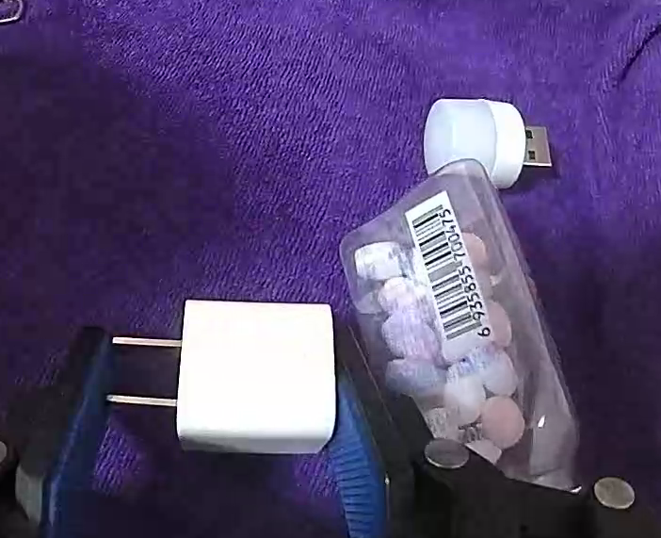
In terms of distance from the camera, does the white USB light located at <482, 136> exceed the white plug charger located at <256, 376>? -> Yes
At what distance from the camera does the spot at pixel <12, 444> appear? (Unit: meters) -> Roughly 0.075 meters
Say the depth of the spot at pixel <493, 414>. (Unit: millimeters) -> Roughly 98 millimeters
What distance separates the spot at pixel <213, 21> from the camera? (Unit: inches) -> Roughly 6.6 inches
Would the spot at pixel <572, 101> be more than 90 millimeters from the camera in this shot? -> Yes
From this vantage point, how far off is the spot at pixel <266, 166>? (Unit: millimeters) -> Roughly 149 millimeters
